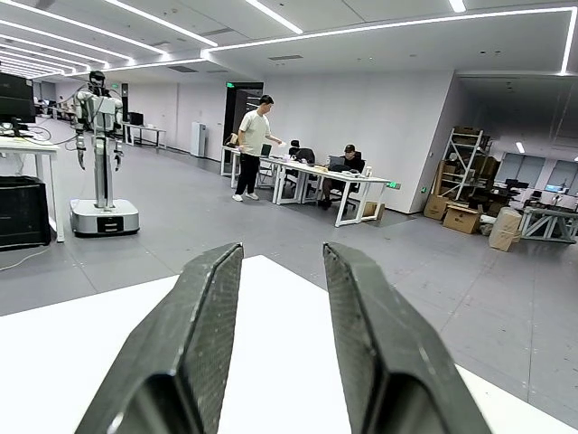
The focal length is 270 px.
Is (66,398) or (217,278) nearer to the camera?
(217,278)

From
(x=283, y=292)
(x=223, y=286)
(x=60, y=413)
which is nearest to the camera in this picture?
(x=223, y=286)

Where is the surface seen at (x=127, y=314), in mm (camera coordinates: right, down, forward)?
(-252, 126, 441)

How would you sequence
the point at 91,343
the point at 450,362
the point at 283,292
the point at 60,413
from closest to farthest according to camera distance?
the point at 450,362 < the point at 60,413 < the point at 91,343 < the point at 283,292

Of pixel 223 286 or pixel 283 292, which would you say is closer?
pixel 223 286

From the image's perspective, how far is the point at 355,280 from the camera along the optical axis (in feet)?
0.228

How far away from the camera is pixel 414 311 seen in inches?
2.44

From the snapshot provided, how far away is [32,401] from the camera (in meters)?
0.287

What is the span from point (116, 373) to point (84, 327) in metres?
0.446

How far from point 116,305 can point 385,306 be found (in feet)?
1.658

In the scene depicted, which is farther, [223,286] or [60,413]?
[60,413]

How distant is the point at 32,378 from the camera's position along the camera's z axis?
0.311 meters

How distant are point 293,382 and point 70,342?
1.005 feet

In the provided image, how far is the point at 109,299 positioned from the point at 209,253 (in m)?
0.481

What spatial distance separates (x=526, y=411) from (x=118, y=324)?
59.6 cm

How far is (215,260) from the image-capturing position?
79 mm

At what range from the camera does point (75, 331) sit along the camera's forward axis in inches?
15.37

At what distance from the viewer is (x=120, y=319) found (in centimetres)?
42.8

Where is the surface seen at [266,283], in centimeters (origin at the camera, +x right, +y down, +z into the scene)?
(-4.0, 10.6, 60.1)

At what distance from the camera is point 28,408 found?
27.9cm

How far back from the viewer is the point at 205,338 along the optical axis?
2.48 inches

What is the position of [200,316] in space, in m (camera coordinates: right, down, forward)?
(-0.019, 0.018, 0.062)
